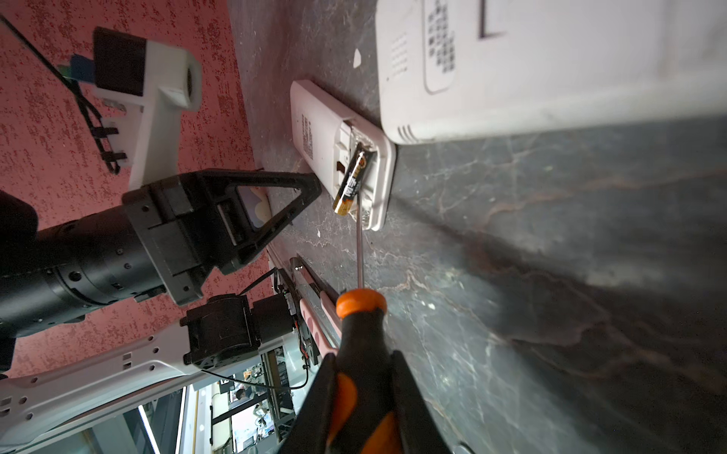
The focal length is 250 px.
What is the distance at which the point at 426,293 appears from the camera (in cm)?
12.6

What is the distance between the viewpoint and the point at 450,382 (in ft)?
0.399

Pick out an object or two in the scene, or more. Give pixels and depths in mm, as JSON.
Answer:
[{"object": "screwdriver", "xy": [361, 305], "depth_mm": 96}]

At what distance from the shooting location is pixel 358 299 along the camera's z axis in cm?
9.7

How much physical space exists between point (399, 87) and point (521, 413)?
11.7cm

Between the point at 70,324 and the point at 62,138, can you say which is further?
the point at 70,324

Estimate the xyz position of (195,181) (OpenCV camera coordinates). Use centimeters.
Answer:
(-9.9, -2.2, 15.4)

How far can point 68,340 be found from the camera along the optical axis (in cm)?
53.8

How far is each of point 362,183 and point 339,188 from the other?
0.025 metres

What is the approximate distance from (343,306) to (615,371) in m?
0.079

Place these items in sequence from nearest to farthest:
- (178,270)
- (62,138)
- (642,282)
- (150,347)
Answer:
(642,282) → (178,270) → (150,347) → (62,138)

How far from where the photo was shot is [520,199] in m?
0.077

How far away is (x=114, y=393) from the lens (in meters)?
0.306

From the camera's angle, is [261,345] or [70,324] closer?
[261,345]

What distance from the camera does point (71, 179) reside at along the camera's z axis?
494 millimetres

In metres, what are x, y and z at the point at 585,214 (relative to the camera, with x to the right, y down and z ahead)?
(0.057, -0.001, 0.064)

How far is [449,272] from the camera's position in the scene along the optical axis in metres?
0.109

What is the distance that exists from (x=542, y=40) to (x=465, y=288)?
0.260ft
